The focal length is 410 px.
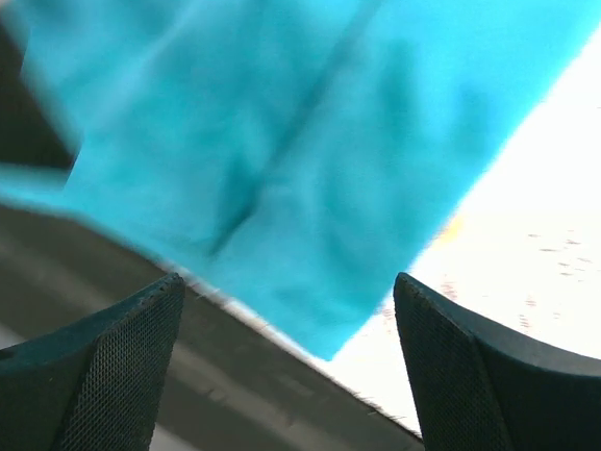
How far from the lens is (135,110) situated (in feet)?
0.66

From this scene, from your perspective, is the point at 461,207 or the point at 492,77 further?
the point at 461,207

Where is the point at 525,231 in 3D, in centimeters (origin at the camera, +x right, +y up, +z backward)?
(11.2, -0.3, -20.6)

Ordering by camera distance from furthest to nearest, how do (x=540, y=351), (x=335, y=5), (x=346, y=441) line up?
(x=346, y=441) → (x=335, y=5) → (x=540, y=351)

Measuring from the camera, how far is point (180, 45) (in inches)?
7.36

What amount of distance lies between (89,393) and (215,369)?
0.19 m

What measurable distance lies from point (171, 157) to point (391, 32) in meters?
0.12

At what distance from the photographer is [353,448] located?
278 mm

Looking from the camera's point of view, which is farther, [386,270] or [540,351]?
[386,270]

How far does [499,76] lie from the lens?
180mm

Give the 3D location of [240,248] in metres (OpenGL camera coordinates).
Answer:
(-0.033, -0.013, -0.223)

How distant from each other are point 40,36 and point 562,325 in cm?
30.6

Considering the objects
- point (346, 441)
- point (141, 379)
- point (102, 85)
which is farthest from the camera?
point (346, 441)

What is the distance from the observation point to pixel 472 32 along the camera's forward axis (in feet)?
0.57

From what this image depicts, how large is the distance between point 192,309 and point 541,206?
19.8 centimetres

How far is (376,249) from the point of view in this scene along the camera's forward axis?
216 millimetres

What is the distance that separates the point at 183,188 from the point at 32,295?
0.13 metres

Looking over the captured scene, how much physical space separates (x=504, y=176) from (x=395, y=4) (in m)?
0.09

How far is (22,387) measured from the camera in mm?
60

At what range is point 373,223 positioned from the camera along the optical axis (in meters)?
0.21

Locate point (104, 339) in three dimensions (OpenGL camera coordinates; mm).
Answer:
(-42, -25, -87)

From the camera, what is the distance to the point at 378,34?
0.18m

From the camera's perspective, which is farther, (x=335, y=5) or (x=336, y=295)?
(x=336, y=295)
